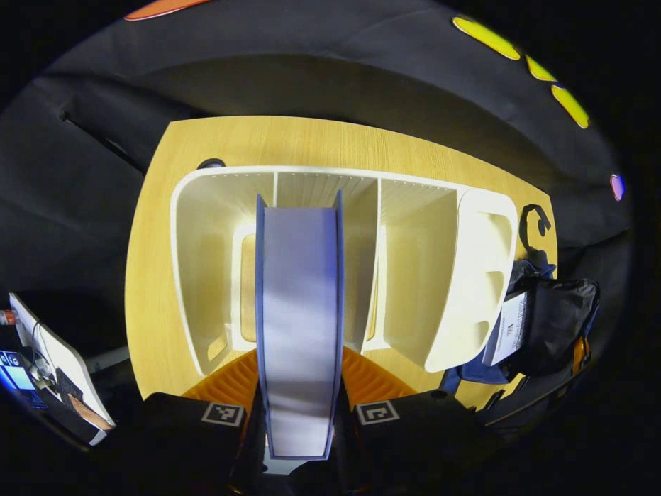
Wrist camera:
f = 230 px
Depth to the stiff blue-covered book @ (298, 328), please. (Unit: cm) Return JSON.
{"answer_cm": 10.4}
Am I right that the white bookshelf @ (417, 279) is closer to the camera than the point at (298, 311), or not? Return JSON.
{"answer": false}
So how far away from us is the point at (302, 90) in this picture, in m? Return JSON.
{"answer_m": 0.273}
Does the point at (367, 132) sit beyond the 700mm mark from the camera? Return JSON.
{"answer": false}
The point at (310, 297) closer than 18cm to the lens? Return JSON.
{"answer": true}
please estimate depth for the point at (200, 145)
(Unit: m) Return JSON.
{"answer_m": 0.305}
